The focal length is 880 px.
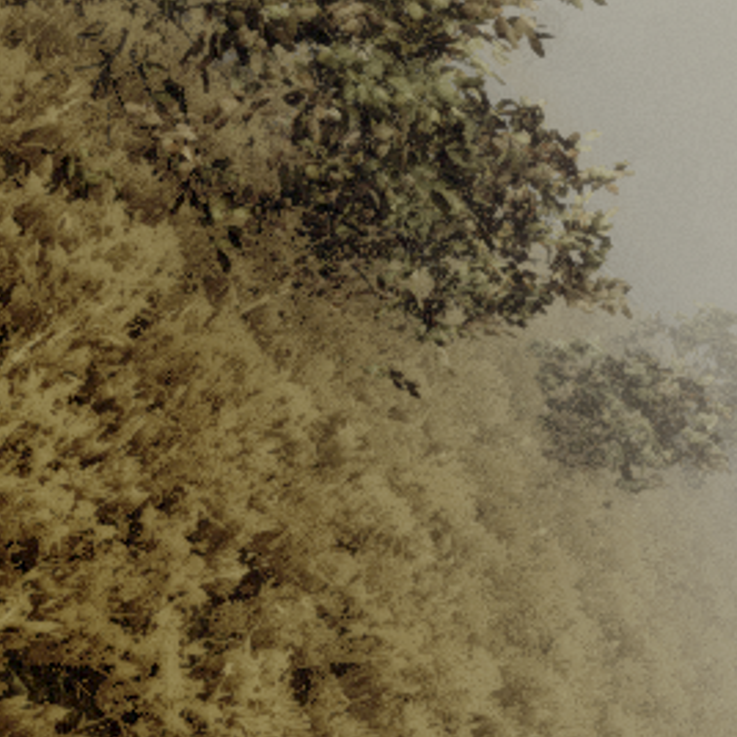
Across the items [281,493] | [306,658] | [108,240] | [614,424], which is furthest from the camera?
[614,424]

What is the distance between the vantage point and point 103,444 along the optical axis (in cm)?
414

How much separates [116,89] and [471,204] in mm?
2667

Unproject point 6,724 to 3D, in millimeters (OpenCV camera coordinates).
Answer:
(-1340, 1321, 3066)

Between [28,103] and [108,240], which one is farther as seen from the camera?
[28,103]

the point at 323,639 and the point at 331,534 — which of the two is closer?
the point at 323,639

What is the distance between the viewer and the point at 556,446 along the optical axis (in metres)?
11.3

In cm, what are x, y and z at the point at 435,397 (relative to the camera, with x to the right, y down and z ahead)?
(53, 26, 838)

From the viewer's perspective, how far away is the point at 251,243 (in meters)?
6.35

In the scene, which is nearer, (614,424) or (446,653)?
(446,653)

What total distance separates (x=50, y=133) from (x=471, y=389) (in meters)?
5.86

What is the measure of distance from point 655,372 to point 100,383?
823 centimetres

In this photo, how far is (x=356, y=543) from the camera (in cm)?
650

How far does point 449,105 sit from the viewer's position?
509cm

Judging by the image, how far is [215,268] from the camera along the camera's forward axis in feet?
18.6

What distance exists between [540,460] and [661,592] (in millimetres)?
4382

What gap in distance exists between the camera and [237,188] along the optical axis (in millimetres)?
6632

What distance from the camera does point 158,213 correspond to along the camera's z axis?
5.73 metres

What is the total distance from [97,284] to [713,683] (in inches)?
462

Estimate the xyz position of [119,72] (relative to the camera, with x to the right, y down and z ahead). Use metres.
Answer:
(-1.68, -1.98, 5.65)

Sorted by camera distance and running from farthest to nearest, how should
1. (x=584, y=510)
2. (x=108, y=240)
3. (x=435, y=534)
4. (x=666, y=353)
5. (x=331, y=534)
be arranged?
1. (x=666, y=353)
2. (x=584, y=510)
3. (x=435, y=534)
4. (x=331, y=534)
5. (x=108, y=240)
